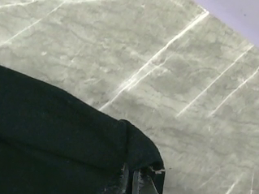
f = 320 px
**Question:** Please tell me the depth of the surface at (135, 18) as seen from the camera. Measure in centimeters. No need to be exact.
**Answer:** Roughly 25 centimeters from the viewpoint.

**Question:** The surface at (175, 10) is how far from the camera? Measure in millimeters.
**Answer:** Its depth is about 255 millimeters.

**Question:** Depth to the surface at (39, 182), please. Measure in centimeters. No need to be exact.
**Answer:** Estimated at 20 centimeters.

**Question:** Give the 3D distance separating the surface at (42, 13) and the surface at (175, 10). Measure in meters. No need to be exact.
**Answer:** roughly 0.10 meters

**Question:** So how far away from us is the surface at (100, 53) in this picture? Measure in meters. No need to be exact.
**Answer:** Close to 0.23 meters.

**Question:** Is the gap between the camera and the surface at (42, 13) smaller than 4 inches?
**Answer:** no

